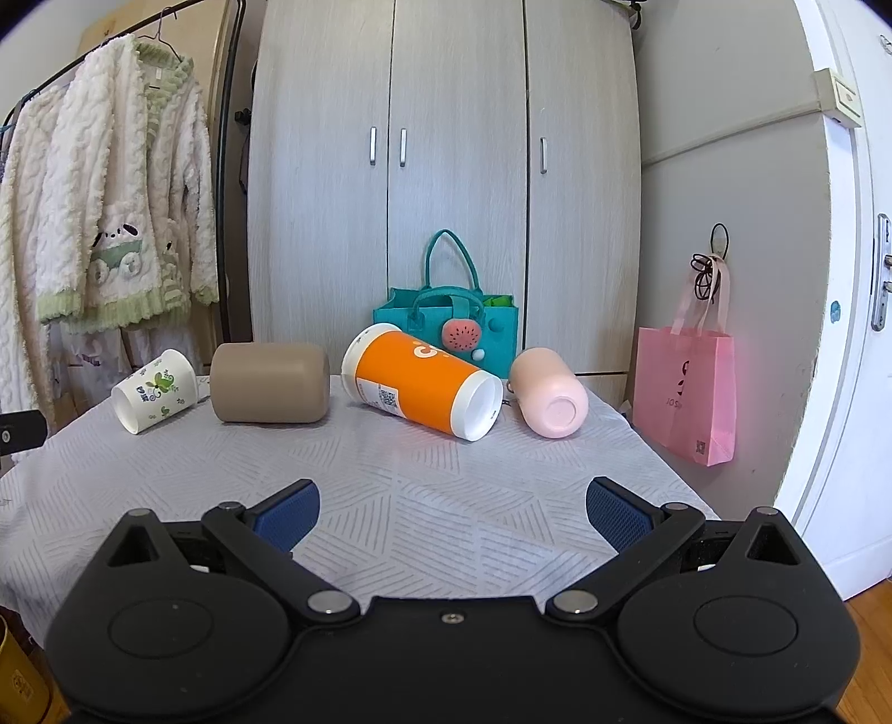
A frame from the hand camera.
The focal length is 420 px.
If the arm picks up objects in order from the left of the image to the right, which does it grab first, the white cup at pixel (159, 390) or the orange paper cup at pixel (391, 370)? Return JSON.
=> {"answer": "the white cup"}
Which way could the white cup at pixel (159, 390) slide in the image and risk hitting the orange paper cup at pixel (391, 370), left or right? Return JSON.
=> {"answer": "right"}
